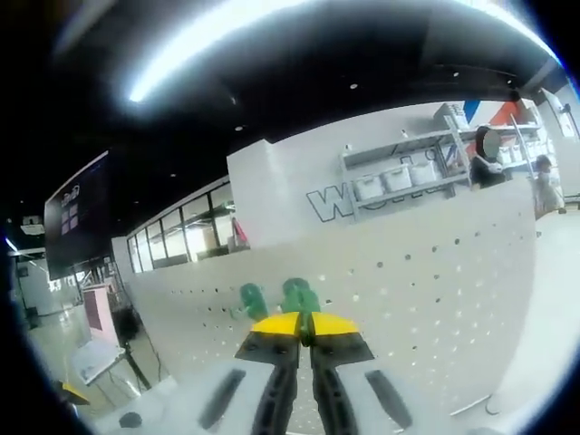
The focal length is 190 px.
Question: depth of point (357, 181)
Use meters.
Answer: 1.91 meters

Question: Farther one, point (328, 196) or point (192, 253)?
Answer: Point (192, 253)

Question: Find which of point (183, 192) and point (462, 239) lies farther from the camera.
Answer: Point (183, 192)

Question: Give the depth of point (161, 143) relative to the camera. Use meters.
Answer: 2.02 meters

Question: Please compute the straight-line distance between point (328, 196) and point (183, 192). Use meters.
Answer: 3.29 meters

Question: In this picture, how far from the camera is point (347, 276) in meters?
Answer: 0.16 meters

